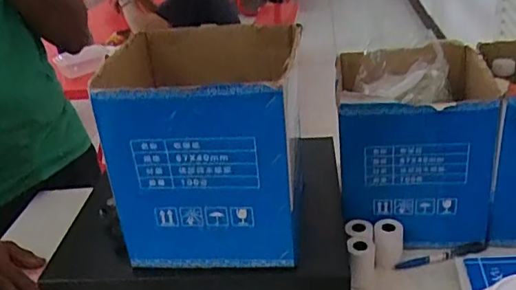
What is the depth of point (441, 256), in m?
0.691
